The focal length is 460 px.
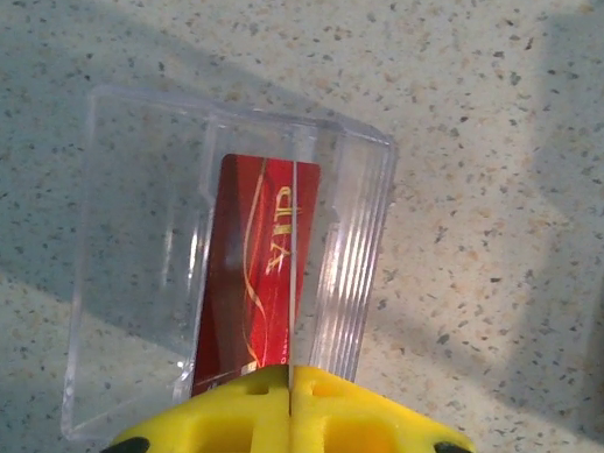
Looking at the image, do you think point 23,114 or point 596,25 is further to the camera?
point 23,114

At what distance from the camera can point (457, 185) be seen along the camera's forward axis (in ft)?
0.546

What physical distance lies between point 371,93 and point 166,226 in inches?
3.76

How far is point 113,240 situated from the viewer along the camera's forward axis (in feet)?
0.615

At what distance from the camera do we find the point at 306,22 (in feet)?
0.543

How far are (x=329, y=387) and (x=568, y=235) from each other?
12.5 centimetres

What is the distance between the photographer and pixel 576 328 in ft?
0.550

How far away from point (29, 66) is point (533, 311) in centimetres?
22.1

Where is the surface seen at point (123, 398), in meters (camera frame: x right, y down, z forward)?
(-0.079, 0.077, 0.197)

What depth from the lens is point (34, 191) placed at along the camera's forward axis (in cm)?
18.9

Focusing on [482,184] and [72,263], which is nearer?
[482,184]

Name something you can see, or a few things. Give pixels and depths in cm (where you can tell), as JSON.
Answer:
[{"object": "red card", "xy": [262, 275], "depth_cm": 12.6}, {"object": "clear plastic box", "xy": [134, 240]}]

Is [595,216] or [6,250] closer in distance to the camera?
[595,216]

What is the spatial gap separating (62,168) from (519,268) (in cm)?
18.5

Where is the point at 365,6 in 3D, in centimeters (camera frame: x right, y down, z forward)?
(2.3, -7.9, 16.2)

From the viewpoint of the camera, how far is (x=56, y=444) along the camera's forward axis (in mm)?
205

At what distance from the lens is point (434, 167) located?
166mm

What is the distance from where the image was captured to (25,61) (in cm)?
18.2
